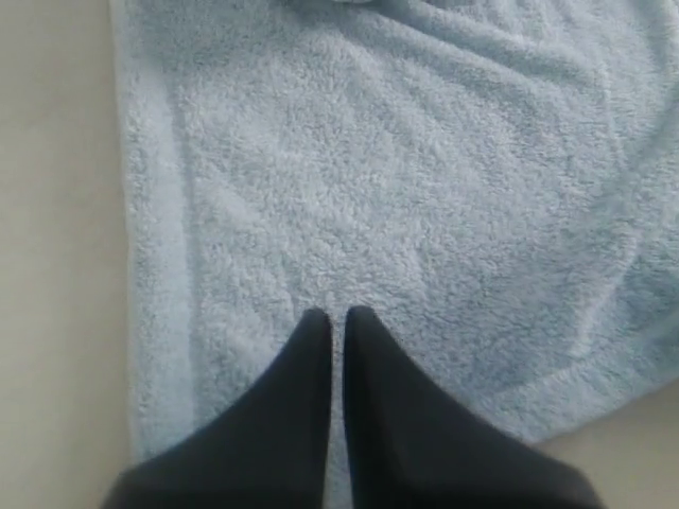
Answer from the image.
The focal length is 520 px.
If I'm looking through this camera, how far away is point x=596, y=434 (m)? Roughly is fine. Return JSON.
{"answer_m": 0.20}
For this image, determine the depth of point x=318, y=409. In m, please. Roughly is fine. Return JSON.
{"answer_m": 0.07}
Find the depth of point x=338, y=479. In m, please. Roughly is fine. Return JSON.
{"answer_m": 0.17}
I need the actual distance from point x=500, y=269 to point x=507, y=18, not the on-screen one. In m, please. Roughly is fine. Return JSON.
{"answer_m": 0.16}
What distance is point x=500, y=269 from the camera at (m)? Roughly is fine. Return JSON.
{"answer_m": 0.22}
